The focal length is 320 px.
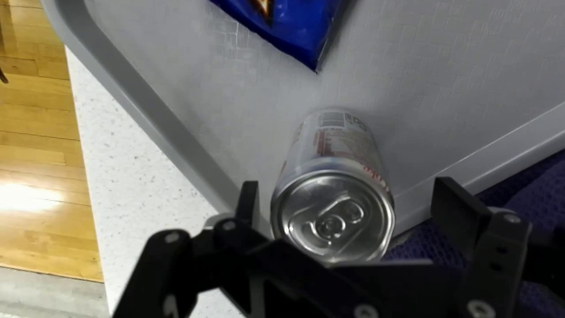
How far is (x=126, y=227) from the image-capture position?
0.947ft

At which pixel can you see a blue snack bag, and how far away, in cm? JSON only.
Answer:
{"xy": [293, 29], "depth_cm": 18.4}

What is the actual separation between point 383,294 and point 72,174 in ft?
5.087

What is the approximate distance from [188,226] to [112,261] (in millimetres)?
92

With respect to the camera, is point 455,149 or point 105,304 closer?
point 455,149

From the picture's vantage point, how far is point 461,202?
0.135m

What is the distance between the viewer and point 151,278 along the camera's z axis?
0.090 metres

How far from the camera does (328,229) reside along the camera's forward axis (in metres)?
0.154

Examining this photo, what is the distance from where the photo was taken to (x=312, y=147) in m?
0.167

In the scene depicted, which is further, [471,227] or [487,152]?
[487,152]

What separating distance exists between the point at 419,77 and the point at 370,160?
8.7 cm

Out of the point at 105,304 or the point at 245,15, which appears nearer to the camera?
the point at 245,15

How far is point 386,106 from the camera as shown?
222 mm

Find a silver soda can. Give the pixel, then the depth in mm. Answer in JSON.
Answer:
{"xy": [333, 194], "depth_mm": 148}

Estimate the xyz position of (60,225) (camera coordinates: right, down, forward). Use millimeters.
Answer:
(-1018, 301, 1471)

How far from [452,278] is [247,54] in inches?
7.15

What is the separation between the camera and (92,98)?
0.248 meters

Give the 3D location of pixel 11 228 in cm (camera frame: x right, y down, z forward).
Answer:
(-128.5, 32.6, 152.3)

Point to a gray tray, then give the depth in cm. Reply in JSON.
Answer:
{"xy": [441, 70], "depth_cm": 20.9}

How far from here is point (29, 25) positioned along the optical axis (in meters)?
1.122
